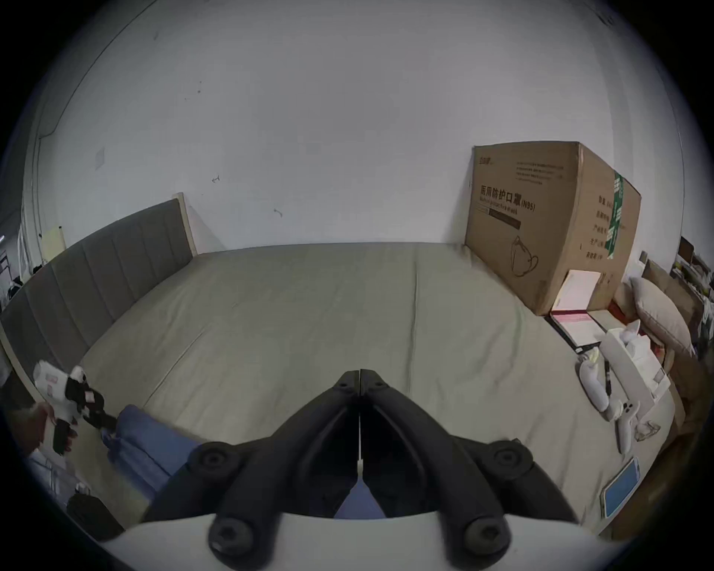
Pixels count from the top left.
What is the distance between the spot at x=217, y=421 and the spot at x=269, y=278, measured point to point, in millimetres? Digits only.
506

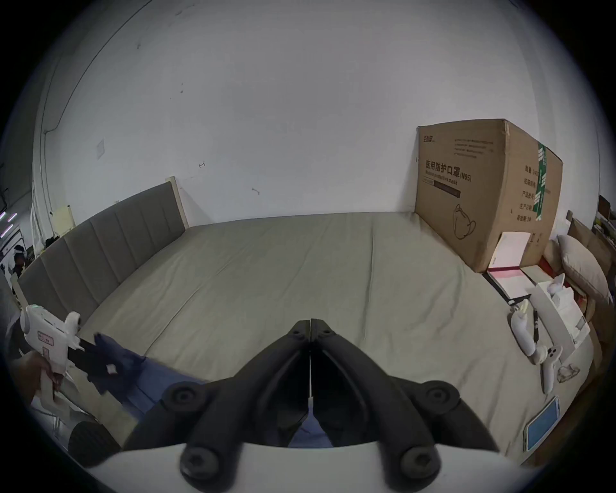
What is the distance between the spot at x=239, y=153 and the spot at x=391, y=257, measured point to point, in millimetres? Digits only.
925

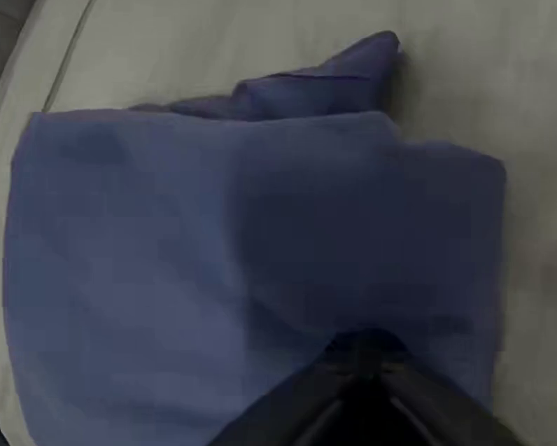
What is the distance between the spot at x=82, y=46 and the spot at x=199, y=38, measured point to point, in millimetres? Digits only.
200

